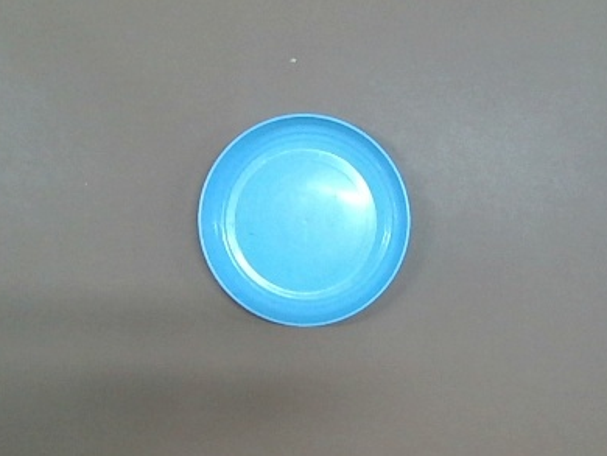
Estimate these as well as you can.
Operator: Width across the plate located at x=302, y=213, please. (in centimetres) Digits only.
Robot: 20
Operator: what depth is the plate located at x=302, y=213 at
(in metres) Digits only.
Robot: 0.58
